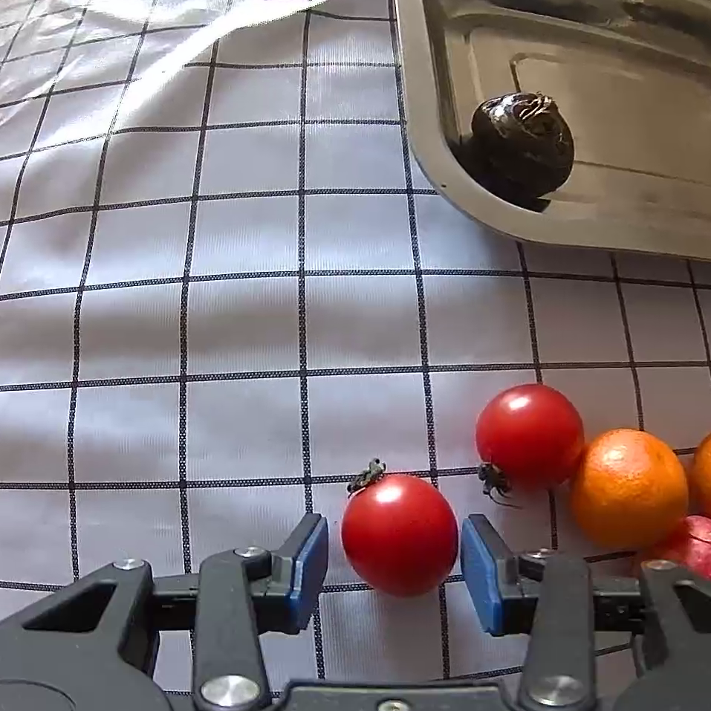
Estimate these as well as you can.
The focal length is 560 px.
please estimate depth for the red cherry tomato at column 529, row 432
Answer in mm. About 162 mm
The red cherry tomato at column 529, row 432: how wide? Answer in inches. About 1.3 in
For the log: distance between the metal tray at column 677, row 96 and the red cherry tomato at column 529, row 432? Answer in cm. About 22.4 cm
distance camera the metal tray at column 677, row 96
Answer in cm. About 24.2 cm
